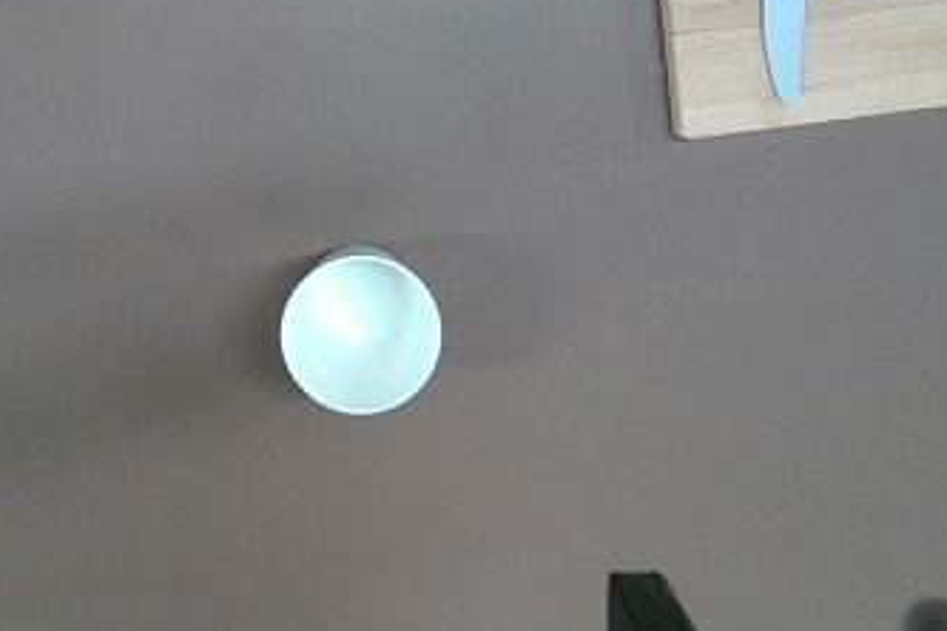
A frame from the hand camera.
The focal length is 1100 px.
Q: What's the approach-axis offset to the cup from the fingertips in mm?
A: 364 mm from the fingertips.
Q: In which direction and by how much should the end effector translate sideways to align with the cup in mm?
A: Approximately 16 mm to the right.
